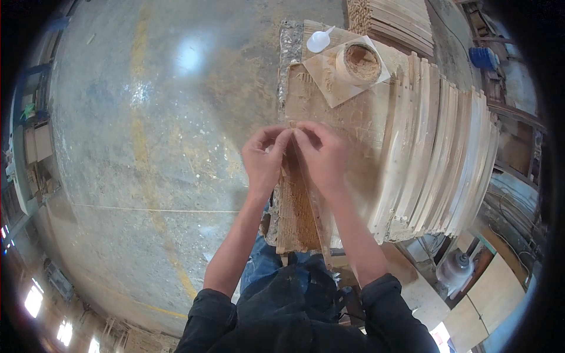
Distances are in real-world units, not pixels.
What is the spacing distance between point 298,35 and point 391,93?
0.239 meters

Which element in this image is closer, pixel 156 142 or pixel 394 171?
pixel 394 171

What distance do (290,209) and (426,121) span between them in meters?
0.409

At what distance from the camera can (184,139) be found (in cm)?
103.9

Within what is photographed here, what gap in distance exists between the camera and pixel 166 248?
144.8cm

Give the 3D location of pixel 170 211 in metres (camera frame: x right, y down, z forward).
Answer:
(-0.849, 0.203, 1.255)

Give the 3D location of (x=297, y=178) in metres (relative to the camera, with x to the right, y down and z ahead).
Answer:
(0.044, -0.016, 0.395)

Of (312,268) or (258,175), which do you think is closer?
(258,175)

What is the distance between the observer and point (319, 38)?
0.228m

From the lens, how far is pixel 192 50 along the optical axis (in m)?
0.804

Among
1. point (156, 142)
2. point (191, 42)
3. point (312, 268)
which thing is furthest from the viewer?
point (156, 142)

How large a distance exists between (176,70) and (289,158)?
106.1cm

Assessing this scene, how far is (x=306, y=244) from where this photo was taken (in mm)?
477

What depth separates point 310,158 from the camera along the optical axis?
0.309 m

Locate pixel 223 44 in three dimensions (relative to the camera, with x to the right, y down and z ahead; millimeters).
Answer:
(-323, -858, 814)

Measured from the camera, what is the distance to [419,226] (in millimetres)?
407

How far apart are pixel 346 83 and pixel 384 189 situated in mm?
269

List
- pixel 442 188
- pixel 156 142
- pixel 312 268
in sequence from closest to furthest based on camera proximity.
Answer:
1. pixel 442 188
2. pixel 312 268
3. pixel 156 142

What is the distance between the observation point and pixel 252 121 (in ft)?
3.326

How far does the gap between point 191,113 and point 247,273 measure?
0.962m

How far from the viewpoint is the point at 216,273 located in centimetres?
31.6

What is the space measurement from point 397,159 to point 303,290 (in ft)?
1.394

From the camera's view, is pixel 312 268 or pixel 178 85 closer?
pixel 312 268
